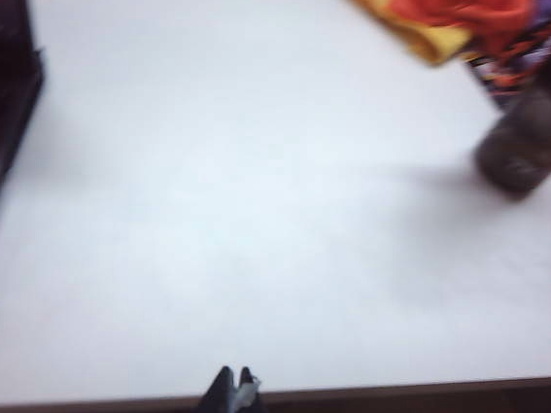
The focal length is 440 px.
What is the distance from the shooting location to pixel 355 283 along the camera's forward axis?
0.325 m

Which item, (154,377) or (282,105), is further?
(282,105)

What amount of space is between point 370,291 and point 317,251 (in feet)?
0.157

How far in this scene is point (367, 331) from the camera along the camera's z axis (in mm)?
304

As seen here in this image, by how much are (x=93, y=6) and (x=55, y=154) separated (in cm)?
20.2

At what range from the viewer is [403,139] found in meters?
0.430

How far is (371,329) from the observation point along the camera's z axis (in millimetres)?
306

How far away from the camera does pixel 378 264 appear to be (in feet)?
1.109

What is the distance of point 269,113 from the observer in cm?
41.2

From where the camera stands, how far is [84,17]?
43.5 centimetres

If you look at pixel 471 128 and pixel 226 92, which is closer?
pixel 226 92

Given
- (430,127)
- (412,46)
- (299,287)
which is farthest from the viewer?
(412,46)

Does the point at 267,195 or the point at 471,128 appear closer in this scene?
the point at 267,195

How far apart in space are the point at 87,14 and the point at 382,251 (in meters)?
0.365

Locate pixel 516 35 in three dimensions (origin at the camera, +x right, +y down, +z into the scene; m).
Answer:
(0.301, -0.214, 0.552)

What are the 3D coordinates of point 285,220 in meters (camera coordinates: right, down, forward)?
(0.008, 0.011, 0.344)

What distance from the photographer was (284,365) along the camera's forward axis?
278 mm

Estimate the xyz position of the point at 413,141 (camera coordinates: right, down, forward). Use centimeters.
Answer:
(13.5, -6.4, 43.2)

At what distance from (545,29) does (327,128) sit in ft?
1.101

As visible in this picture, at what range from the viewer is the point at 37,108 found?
355 mm

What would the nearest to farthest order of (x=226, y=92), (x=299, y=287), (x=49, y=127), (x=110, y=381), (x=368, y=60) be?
(x=110, y=381) → (x=299, y=287) → (x=49, y=127) → (x=226, y=92) → (x=368, y=60)

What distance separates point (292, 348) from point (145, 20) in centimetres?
35.8

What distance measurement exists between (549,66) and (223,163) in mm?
269
